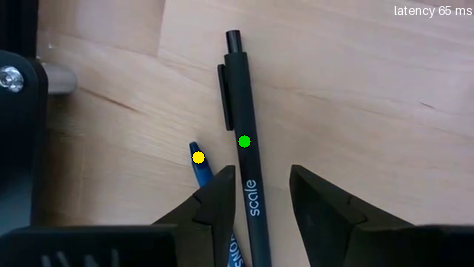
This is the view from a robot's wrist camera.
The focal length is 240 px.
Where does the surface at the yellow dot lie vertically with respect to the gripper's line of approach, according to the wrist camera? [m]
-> 0.006 meters up
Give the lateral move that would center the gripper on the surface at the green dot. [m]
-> 0.008 meters to the left
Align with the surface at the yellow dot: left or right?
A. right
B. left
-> B
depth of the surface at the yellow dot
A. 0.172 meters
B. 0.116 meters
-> B
